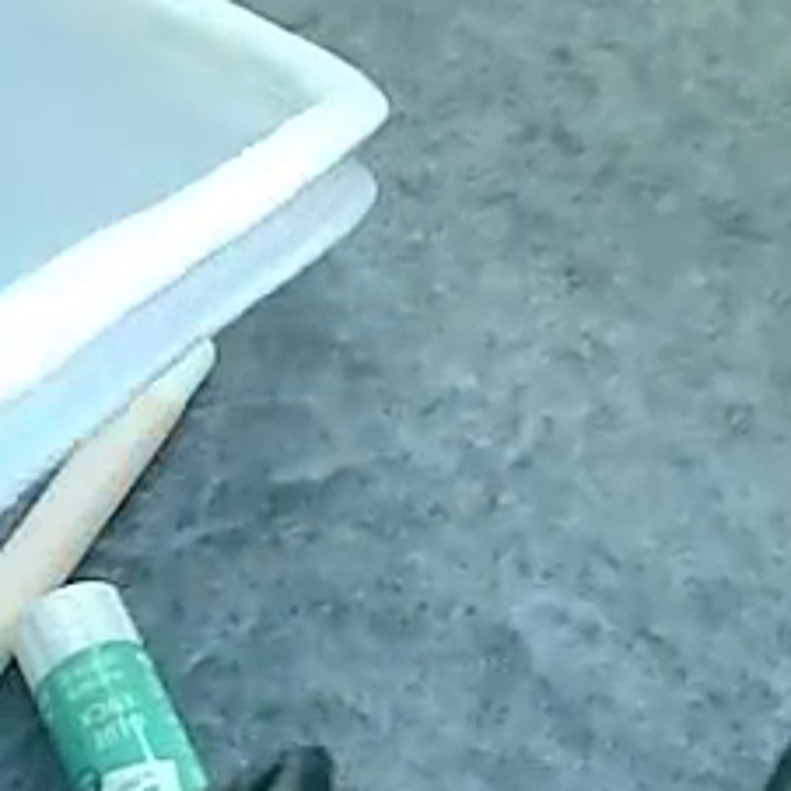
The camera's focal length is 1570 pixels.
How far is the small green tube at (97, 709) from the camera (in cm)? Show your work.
Physical span: about 1.9 cm
Edge pixels: (46, 733), (157, 682)
Apparent span = sqrt((157 - 46)^2 + (733 - 682)^2) = 122 px
Depth = focal length * physical span / apparent span = 1570 * 1.9 / 122 = 24.5 cm
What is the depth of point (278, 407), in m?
0.293
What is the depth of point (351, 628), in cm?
27.2
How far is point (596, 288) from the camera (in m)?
0.305
